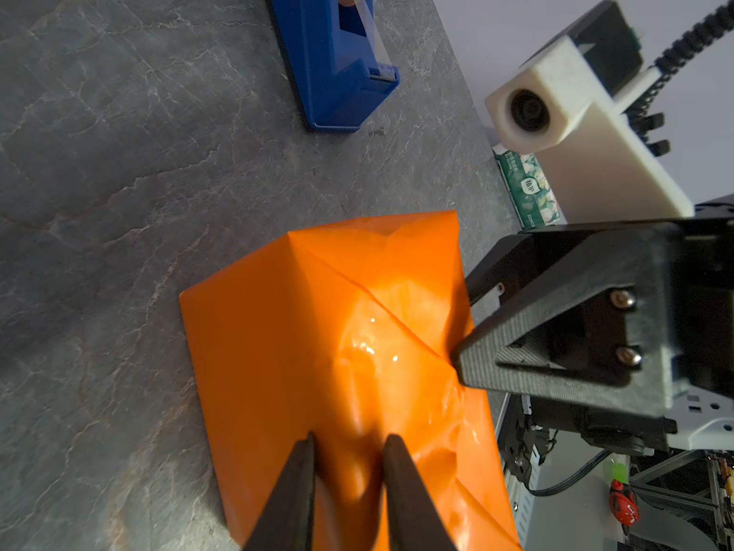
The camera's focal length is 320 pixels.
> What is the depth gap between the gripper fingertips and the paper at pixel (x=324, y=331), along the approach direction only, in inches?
0.5 in.
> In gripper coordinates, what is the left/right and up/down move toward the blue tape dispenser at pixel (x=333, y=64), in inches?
0.1 in to the left, 4.5 in up.
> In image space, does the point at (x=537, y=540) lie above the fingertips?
No.
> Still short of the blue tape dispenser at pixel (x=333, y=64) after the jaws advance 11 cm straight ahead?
Yes
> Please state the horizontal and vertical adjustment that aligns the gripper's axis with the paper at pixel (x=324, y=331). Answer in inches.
0.1 in to the left, 1.4 in up.
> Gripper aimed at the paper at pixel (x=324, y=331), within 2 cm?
No
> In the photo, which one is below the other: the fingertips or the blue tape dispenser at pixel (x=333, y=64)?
The fingertips.
